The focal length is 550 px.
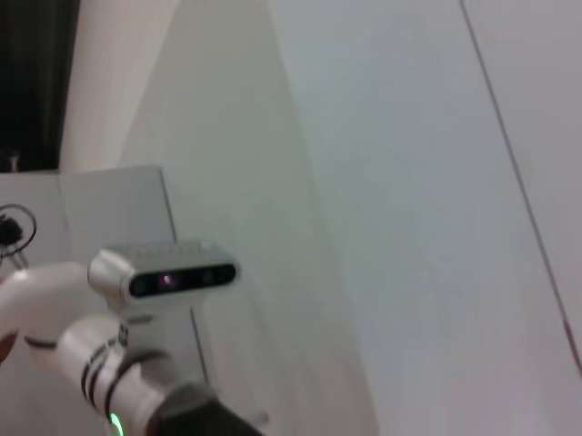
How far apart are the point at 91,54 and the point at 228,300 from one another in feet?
6.655

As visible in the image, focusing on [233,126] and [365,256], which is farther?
[233,126]

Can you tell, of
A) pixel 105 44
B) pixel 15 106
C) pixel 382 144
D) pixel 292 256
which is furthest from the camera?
pixel 15 106

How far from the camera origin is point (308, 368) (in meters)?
1.284

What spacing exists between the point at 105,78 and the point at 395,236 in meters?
2.474

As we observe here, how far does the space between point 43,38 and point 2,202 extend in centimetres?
257.5

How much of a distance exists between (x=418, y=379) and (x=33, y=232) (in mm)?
1656

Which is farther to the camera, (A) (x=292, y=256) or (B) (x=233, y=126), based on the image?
(B) (x=233, y=126)

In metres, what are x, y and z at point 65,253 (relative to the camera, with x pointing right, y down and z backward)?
(-0.841, 0.124, -2.011)

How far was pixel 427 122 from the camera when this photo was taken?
684 millimetres

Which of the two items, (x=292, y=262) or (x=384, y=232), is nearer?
(x=384, y=232)

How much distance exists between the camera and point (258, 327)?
4.992ft

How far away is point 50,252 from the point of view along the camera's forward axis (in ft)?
6.526

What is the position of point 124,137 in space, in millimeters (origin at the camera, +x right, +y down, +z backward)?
(-834, -396, -2669)

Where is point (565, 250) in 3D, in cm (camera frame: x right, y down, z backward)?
(26.1, 3.0, -54.2)

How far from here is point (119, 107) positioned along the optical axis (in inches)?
104.71

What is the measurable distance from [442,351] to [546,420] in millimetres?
154

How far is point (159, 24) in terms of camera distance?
1967mm

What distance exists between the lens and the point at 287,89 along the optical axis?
3.940 feet

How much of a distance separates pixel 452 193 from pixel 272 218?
29.01 inches

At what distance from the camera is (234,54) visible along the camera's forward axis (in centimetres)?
143.4

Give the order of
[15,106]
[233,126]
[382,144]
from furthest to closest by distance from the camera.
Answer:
[15,106] > [233,126] > [382,144]

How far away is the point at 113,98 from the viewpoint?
9.020 ft
